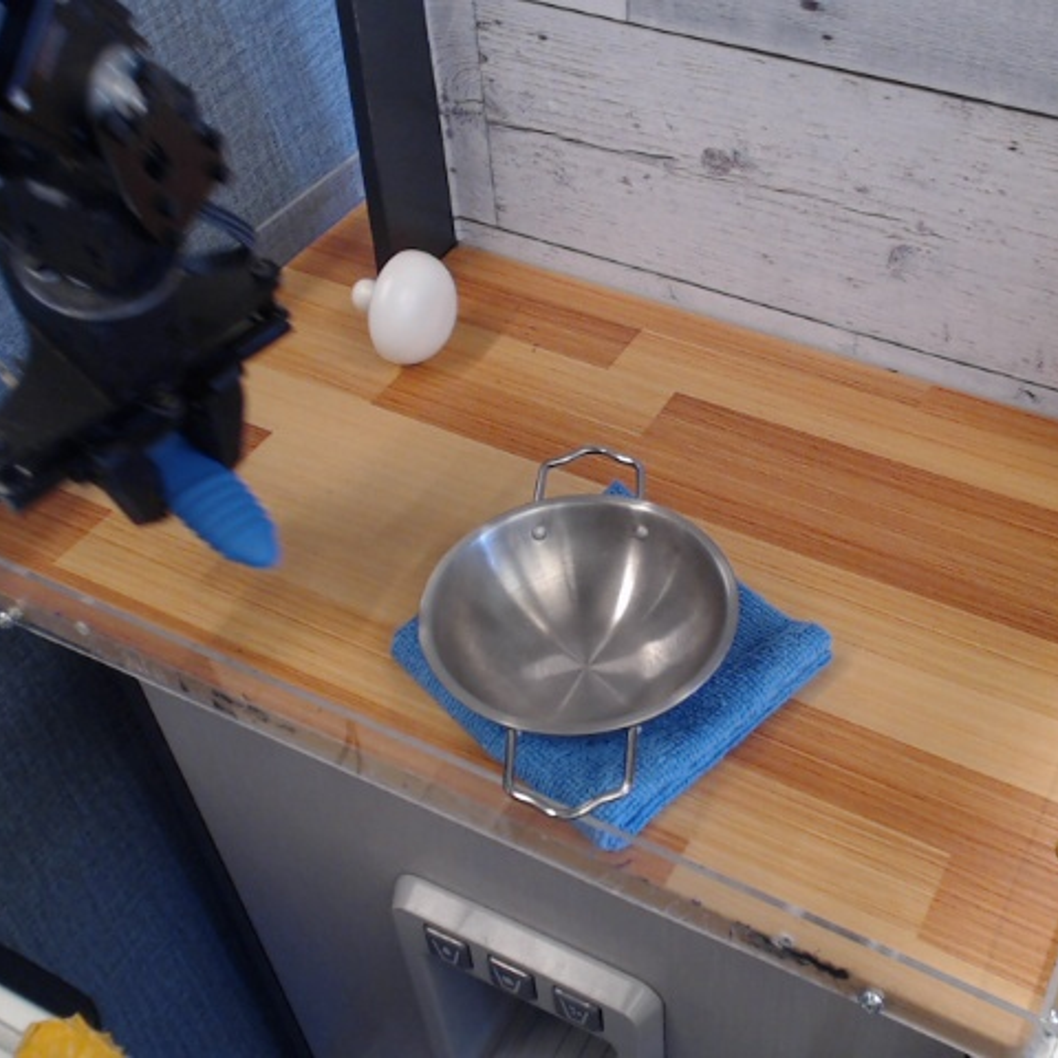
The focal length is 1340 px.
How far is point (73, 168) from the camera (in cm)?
32.0
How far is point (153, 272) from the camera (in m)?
0.350
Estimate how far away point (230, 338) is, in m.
0.418
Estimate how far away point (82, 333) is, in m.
0.357
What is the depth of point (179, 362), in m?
0.390
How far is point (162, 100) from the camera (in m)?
0.311
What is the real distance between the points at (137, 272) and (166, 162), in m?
0.033
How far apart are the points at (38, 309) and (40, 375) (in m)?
0.020
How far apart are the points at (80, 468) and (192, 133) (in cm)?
11.8
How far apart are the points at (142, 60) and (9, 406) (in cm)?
12.4
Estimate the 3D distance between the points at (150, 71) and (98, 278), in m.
0.063
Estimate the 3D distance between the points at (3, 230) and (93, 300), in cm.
3.5
